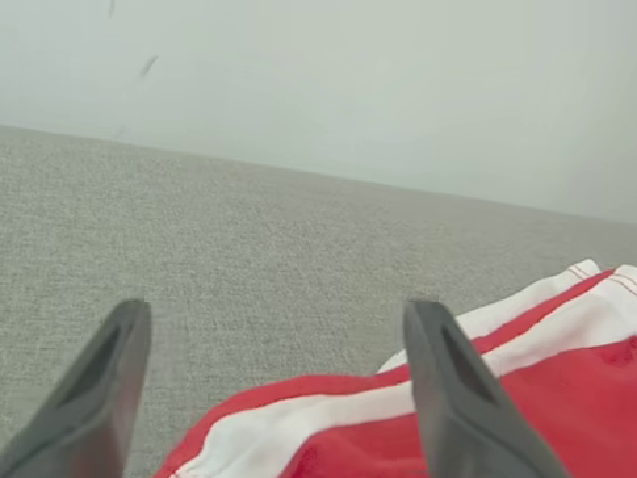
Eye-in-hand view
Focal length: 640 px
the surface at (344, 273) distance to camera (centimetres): 29.7
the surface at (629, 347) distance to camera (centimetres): 29.6
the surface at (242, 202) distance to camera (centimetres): 32.8
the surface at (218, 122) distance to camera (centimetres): 50.8
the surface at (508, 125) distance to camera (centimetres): 59.5
